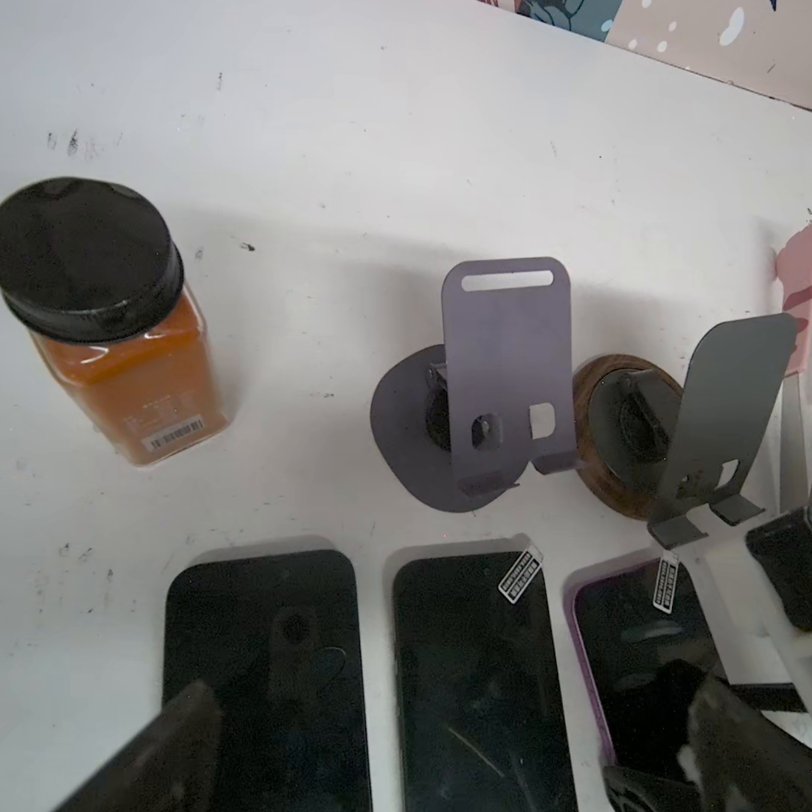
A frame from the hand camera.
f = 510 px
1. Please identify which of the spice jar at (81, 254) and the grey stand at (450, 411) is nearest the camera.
spice jar
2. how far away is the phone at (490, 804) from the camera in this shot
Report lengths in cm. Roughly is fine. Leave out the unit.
20
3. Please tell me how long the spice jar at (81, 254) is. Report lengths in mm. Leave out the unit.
100
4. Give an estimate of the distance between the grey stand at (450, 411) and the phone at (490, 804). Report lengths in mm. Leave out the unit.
148
